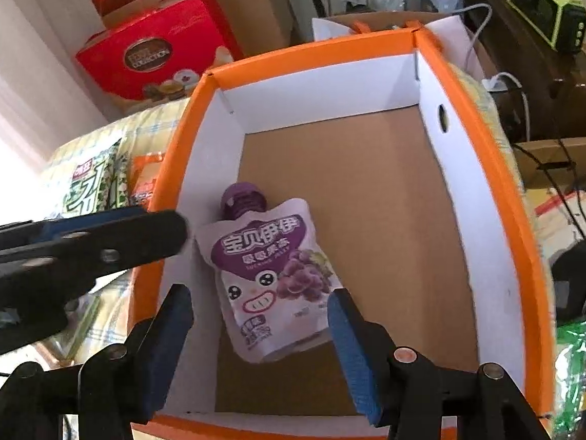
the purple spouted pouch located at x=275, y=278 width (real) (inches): 2.6
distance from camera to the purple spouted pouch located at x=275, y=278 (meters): 0.174
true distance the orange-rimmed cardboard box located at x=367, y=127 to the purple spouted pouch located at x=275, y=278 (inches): 5.9
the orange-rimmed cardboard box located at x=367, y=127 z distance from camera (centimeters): 24.4
